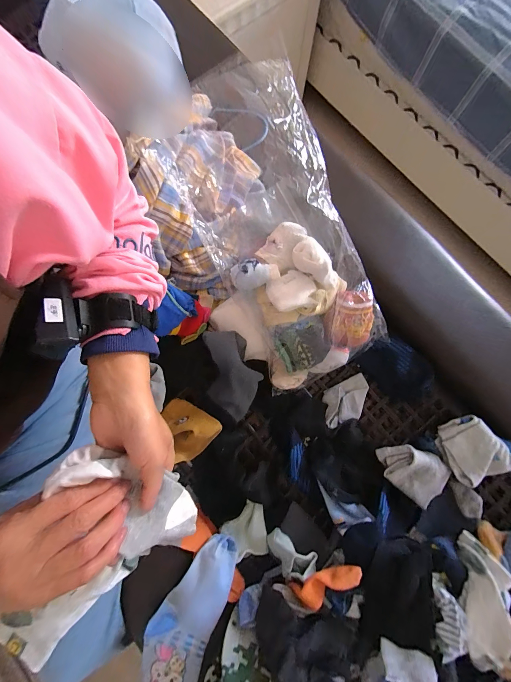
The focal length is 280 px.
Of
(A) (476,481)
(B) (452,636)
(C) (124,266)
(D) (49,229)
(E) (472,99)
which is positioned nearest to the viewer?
(D) (49,229)

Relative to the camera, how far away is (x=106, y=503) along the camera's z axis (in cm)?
23.5

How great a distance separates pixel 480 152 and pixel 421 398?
2.661 feet

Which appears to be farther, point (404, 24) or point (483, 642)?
point (404, 24)

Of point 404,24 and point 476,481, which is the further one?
point 404,24

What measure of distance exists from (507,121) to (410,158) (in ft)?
0.956

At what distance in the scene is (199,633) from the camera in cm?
38.4

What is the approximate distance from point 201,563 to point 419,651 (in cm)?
29.8

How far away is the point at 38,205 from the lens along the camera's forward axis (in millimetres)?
156

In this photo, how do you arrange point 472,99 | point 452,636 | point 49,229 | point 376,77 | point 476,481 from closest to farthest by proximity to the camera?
1. point 49,229
2. point 452,636
3. point 476,481
4. point 472,99
5. point 376,77

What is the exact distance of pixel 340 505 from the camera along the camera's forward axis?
449mm

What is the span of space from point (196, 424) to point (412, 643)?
0.399 meters

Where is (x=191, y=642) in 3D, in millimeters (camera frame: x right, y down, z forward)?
(-86, 404, 380)

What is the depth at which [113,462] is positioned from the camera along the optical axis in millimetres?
242

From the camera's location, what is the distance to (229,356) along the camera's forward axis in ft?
1.513

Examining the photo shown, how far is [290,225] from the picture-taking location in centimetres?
45.6

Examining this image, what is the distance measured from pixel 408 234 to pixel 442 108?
673mm

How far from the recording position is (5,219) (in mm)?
150

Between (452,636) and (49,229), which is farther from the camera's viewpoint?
(452,636)

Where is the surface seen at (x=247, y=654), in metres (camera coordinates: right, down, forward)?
(-0.010, 0.385, 0.348)

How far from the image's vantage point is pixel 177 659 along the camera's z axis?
37.3 centimetres

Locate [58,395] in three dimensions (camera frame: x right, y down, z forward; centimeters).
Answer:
(-25.4, 7.0, 36.5)

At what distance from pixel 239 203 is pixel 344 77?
0.917 metres
